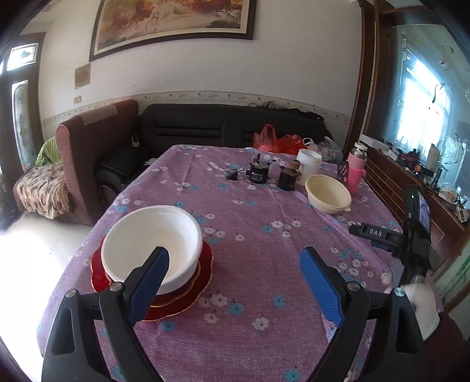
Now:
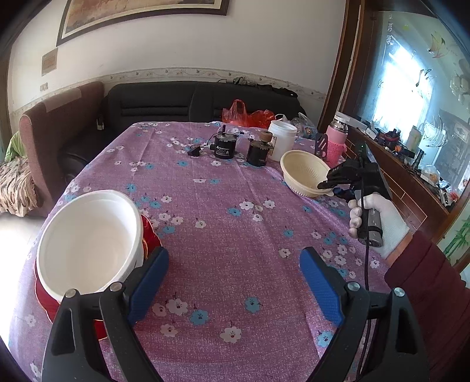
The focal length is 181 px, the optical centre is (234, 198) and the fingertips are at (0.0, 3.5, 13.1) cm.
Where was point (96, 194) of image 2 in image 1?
[158, 208]
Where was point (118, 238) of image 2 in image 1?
[175, 245]
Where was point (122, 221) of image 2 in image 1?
[180, 232]
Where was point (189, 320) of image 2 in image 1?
[228, 311]
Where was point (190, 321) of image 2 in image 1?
[228, 312]
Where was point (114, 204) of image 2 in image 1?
[174, 217]
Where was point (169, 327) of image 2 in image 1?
[211, 315]
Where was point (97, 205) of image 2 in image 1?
[157, 217]
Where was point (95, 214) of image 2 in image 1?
[156, 224]
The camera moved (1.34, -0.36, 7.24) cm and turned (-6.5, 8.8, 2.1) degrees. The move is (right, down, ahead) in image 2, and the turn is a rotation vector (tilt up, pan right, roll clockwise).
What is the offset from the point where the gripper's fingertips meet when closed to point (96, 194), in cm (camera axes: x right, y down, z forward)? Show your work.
Same point in image 1: (158, 208)
Lens distortion: too large to triangulate
Estimated depth ~ 18.4 cm
Right of the camera ~ -17.9 cm
Down from the camera ~ -0.5 cm
From the fingertips = (right, down, depth) - fingertips = (-17.9, -0.5, 18.4) - (0.0, 3.5, 13.1) = (-17.9, -4.0, 5.3) cm
Between the fingers? no
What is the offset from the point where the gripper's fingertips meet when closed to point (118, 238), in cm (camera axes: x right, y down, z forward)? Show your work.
Same point in image 1: (175, 245)
Lens distortion: too large to triangulate
Estimated depth ~ 19.7 cm
Right of the camera ~ -15.2 cm
Down from the camera ~ 5.3 cm
From the fingertips = (right, down, depth) - fingertips = (-15.2, 5.3, 19.7) - (0.0, 3.5, 13.1) = (-15.2, 1.8, 6.6) cm
Between the fingers? no
